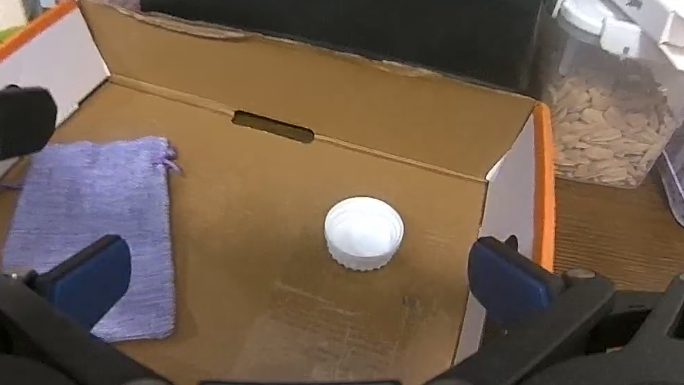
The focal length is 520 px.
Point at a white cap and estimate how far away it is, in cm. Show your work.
Position in the image: (363, 233)
Opposite edges: (324, 234), (404, 234)
Size in pixels = 404 - 324 = 80 px
Real size ≈ 4.2 cm
Distance from the camera = focal length × real size / size in pixels = 520 × 4.2 / 80 = 27.3 cm
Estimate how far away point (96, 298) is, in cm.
10.5
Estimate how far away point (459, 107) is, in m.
0.289
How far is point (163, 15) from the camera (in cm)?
33.3
